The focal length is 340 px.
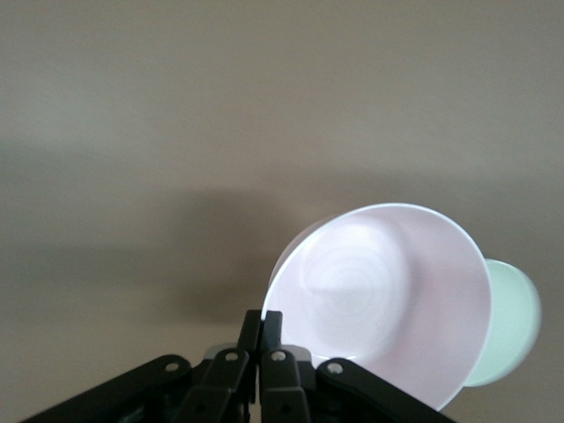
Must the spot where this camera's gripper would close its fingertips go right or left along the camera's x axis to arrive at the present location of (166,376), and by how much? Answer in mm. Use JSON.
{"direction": "left", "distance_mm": 26}

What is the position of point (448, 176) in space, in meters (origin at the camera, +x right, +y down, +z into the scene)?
(0.152, -0.036, 0.314)

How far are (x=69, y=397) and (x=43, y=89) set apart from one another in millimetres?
256

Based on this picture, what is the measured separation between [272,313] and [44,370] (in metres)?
0.25

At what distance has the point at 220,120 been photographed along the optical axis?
279 millimetres

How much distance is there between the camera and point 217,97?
0.28 m

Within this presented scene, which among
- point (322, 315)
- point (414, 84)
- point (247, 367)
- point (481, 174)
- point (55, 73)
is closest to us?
point (247, 367)

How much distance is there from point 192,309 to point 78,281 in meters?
0.10

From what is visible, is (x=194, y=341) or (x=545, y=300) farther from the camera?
(x=545, y=300)

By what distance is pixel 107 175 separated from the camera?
0.894 feet

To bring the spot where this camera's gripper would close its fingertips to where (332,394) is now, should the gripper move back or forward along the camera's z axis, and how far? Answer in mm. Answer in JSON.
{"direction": "back", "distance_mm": 60}

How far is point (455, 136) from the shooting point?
1.016 ft

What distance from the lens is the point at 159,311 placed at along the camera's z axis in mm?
294

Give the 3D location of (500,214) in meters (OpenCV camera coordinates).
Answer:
(0.208, -0.001, 0.327)

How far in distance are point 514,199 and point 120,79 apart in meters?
0.37

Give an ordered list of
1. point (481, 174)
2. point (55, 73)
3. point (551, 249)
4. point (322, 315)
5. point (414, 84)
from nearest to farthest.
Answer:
point (322, 315)
point (55, 73)
point (414, 84)
point (481, 174)
point (551, 249)

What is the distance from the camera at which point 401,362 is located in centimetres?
19.4

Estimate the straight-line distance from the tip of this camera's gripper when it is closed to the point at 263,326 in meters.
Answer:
0.02

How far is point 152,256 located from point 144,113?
116 mm

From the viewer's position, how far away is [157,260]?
0.943ft

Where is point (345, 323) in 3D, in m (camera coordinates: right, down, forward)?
(0.037, 0.066, 0.207)

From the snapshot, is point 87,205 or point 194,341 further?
point 194,341

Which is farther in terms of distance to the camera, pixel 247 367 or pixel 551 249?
pixel 551 249

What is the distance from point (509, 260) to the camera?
33.5cm

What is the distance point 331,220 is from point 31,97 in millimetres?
254

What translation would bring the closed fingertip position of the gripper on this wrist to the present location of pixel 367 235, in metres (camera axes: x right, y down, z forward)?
(0.058, -0.050, 0.034)

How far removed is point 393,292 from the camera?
0.676 ft
